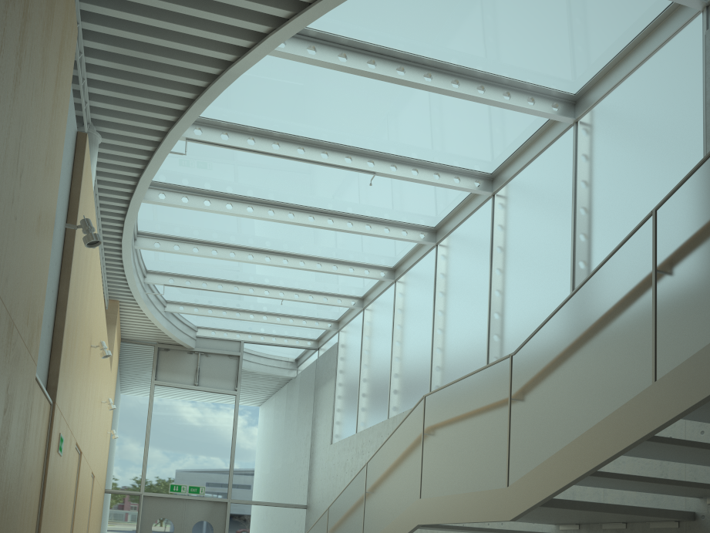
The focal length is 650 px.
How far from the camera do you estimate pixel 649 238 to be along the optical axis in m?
3.87

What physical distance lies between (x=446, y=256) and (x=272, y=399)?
288 inches

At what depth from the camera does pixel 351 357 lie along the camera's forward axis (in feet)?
46.4

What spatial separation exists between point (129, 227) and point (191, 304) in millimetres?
5021

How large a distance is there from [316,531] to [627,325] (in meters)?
6.39

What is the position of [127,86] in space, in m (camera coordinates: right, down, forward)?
(-2.16, -1.62, 7.01)

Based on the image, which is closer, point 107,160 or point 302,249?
point 107,160

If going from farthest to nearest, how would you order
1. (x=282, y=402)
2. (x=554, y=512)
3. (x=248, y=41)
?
1. (x=282, y=402)
2. (x=248, y=41)
3. (x=554, y=512)

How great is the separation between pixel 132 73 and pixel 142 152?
1312 millimetres

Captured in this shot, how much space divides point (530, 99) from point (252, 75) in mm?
2965

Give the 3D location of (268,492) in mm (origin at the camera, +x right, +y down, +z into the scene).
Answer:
(-2109, 5288, 15087)

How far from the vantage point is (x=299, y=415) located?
52.7 ft

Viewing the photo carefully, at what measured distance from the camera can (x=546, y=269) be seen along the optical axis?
25.3 ft

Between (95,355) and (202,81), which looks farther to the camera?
(95,355)

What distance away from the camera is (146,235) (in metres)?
11.2

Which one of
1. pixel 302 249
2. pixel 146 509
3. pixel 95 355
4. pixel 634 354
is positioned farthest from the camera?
pixel 146 509

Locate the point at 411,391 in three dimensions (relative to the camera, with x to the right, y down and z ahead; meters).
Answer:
(0.92, 1.97, 10.63)

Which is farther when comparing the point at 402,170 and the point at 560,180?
the point at 402,170

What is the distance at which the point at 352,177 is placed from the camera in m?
9.46

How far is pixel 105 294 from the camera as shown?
1210 cm

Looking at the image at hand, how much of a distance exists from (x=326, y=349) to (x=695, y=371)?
43.5 ft

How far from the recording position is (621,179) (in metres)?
6.85

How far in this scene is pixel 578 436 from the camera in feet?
12.8
